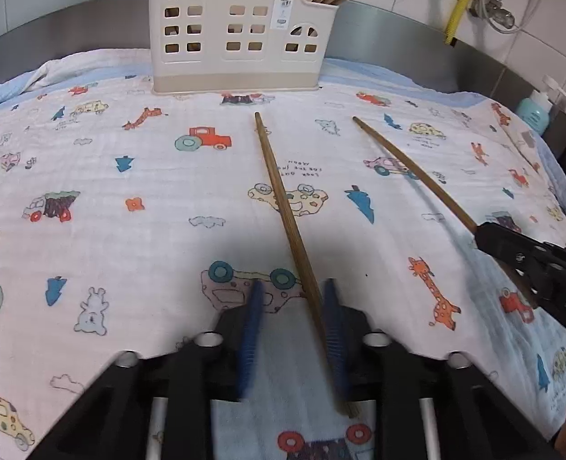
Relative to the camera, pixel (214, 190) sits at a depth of 175 mm.
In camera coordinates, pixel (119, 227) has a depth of 147 mm.
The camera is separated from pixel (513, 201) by 231 mm.
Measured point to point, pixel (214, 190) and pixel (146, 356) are 109 mm apart.
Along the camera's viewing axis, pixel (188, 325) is 122 mm out.
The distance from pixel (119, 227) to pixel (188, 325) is 75 mm.
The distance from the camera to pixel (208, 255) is 147 mm.
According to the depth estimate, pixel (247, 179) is 185 mm from the camera.
